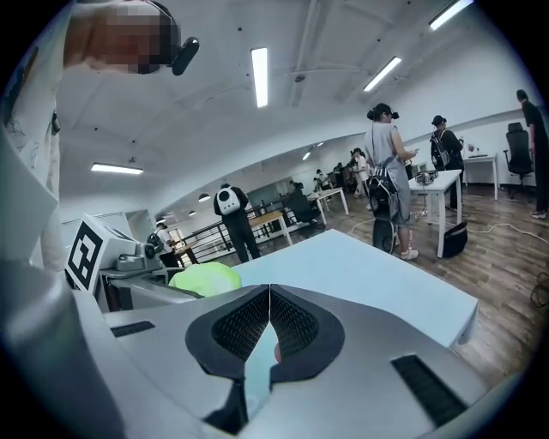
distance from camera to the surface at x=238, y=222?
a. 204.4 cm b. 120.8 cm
a.
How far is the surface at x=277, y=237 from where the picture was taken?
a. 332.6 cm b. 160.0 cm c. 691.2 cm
a.
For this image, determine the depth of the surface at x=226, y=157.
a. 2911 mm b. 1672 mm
a.
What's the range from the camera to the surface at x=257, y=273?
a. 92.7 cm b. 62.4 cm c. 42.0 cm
b.
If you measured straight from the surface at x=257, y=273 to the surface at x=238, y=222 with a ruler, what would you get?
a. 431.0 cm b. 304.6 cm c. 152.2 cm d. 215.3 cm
c.
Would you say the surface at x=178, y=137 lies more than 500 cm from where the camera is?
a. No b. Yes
a.
